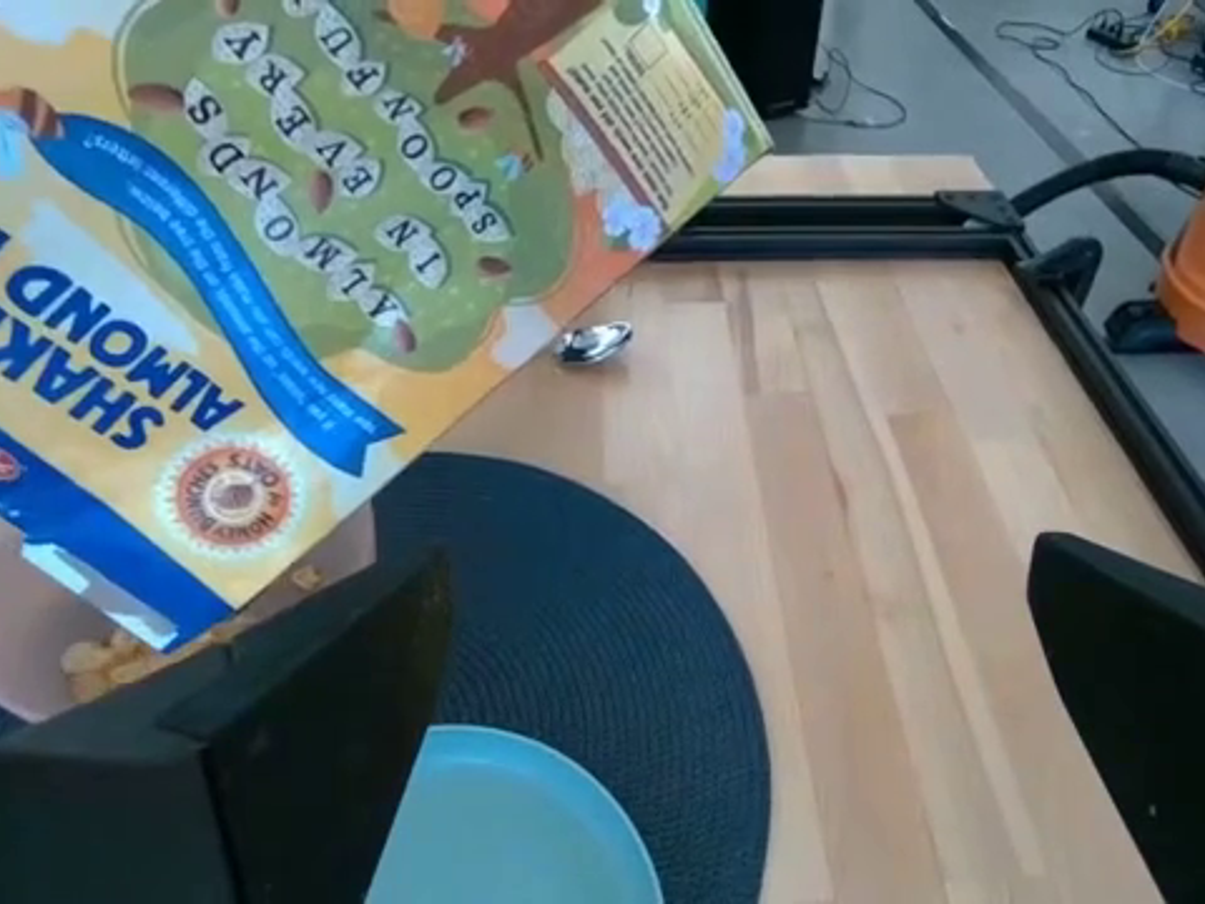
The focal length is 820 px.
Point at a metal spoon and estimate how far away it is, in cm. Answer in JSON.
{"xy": [596, 345], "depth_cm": 57.9}
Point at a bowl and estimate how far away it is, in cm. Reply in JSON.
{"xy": [38, 626], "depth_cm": 41.3}
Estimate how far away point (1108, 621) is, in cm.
9.1
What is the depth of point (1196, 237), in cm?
185.8
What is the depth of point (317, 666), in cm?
7.3
